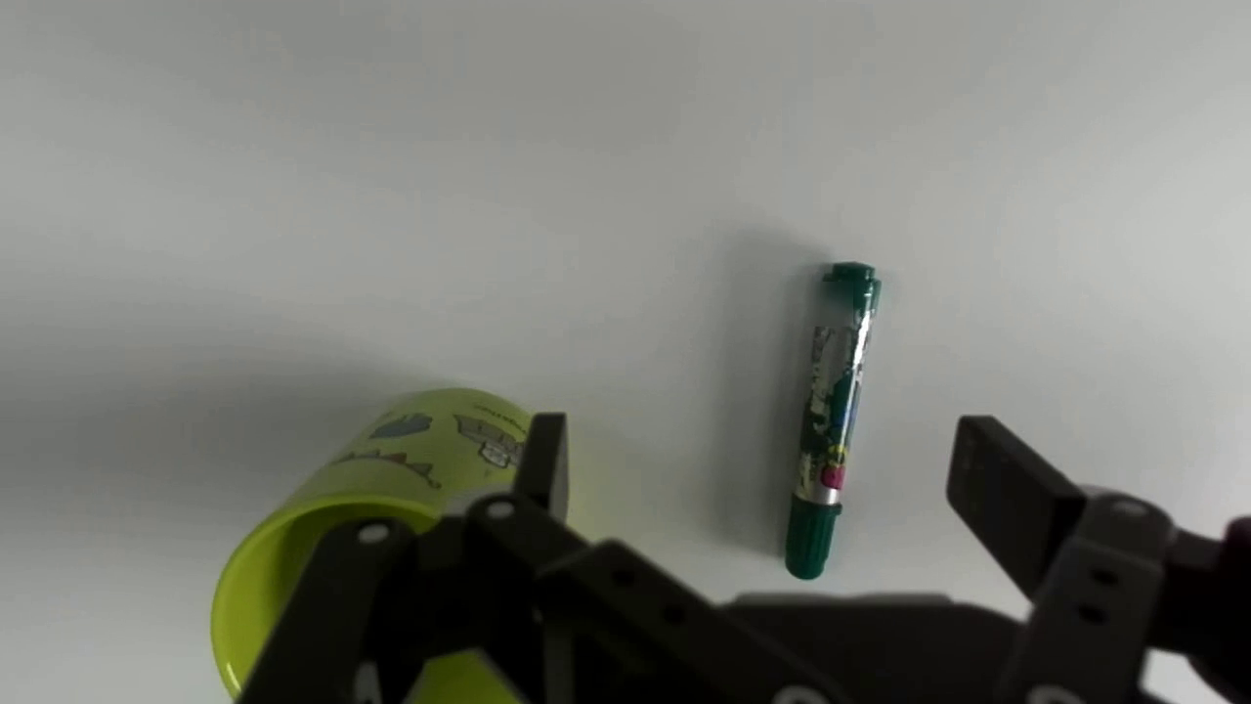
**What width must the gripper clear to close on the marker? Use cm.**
1.8

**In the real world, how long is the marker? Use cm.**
12.1

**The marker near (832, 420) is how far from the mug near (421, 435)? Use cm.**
14.0

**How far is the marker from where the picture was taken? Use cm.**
25.5

